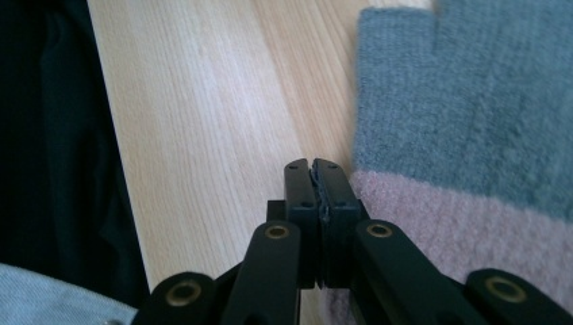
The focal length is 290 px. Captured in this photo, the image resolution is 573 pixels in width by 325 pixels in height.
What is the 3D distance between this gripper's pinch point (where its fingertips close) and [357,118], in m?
0.031

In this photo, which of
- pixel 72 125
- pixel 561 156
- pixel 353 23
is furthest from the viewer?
pixel 72 125

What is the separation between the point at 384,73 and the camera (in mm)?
116

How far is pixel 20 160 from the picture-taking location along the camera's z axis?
0.494ft

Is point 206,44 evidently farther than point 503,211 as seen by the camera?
Yes

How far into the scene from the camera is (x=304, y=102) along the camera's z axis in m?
0.123

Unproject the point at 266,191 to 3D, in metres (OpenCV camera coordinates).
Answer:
(-0.008, 0.012, 0.120)

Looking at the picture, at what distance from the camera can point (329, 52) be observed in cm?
12.4

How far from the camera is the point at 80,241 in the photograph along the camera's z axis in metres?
0.140

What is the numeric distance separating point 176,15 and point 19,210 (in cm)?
12.4

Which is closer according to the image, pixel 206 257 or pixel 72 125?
pixel 206 257

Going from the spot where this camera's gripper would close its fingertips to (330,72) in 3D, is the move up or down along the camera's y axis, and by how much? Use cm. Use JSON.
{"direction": "up", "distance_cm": 4.4}

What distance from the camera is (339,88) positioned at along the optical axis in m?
0.120

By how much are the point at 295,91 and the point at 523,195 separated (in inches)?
3.59

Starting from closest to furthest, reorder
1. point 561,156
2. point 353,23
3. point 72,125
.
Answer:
point 561,156 < point 353,23 < point 72,125

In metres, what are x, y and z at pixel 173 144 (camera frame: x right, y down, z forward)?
(-0.051, -0.008, 0.133)

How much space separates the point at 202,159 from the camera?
0.129m

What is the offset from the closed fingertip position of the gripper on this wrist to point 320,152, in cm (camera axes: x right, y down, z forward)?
(0.5, -1.1, 0.6)

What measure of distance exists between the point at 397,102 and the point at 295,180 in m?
0.055

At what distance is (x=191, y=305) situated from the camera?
0.170 feet

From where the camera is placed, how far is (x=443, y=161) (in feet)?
0.351

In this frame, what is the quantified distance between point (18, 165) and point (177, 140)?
9.1 cm

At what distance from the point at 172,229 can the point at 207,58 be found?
0.258ft

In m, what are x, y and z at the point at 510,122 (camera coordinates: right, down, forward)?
(0.078, -0.014, 0.102)

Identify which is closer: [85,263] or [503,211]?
[503,211]

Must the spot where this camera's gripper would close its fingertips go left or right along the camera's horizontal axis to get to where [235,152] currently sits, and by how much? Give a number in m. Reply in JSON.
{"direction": "left", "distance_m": 0.030}

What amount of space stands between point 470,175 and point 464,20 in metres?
0.060
